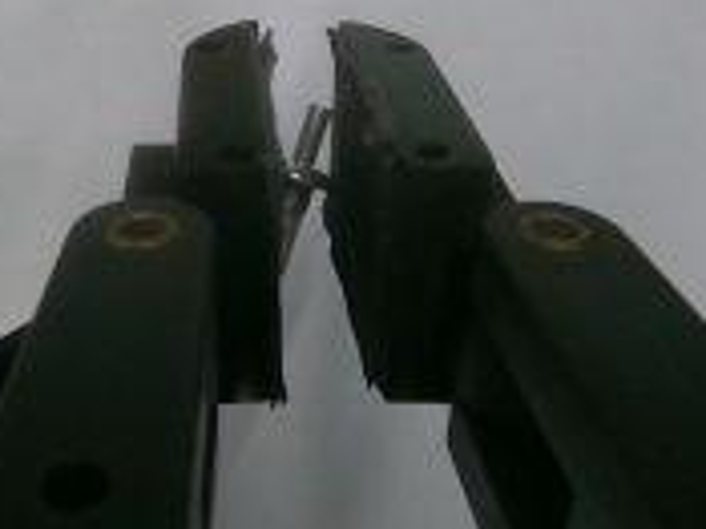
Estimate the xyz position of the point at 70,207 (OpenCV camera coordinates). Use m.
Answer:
(-0.043, -0.008, 0.128)

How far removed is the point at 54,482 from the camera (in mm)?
46

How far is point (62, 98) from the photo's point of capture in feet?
0.42

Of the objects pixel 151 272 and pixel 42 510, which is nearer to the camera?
pixel 42 510

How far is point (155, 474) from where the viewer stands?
0.05 metres

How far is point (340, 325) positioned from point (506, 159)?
3.8cm

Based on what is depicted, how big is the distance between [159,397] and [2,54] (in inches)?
3.70

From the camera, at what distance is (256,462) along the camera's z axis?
0.431 feet

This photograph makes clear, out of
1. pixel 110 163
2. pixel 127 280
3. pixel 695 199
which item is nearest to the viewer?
pixel 127 280

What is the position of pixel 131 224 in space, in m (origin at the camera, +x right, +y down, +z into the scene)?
(-0.019, -0.003, 0.072)

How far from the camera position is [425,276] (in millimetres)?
77

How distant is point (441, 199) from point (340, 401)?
0.221 ft

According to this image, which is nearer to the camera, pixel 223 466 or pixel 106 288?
pixel 106 288

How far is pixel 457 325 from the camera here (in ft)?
0.25

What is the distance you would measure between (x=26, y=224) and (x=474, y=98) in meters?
0.07

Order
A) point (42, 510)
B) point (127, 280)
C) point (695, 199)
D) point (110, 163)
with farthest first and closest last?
1. point (695, 199)
2. point (110, 163)
3. point (127, 280)
4. point (42, 510)

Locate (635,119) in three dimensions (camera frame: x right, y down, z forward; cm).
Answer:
(4.6, -2.4, 15.0)

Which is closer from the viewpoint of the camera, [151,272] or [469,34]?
[151,272]

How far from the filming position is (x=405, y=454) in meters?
0.14

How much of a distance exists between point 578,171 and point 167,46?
7.0 centimetres

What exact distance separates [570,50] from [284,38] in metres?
0.05

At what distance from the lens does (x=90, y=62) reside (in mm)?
130

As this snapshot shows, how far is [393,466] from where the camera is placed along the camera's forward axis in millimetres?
136
